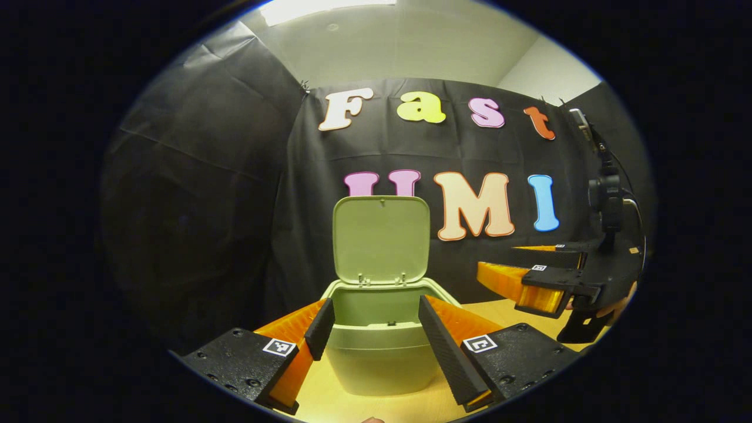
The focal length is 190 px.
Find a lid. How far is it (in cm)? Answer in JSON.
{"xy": [382, 222], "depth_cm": 36.3}
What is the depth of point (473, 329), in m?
0.079
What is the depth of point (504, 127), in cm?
65.9
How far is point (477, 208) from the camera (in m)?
0.670
